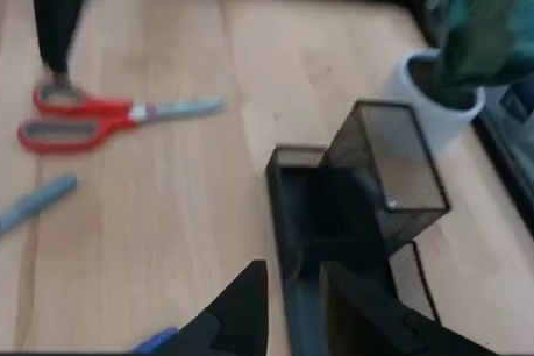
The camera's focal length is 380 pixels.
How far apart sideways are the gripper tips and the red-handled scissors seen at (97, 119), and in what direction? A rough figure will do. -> 16 cm to the left
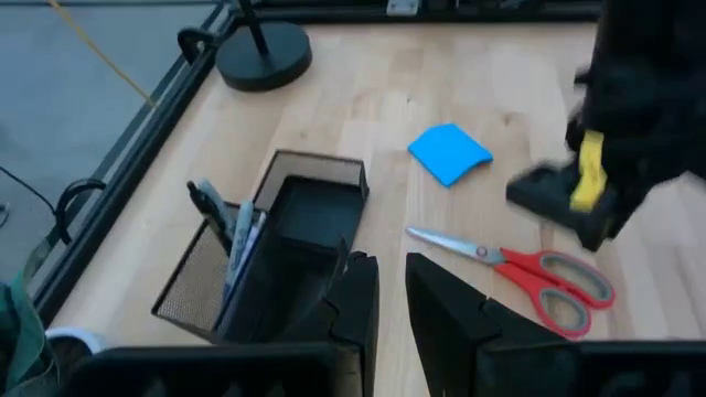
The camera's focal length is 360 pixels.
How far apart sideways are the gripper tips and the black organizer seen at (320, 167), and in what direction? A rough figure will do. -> 5 cm to the left
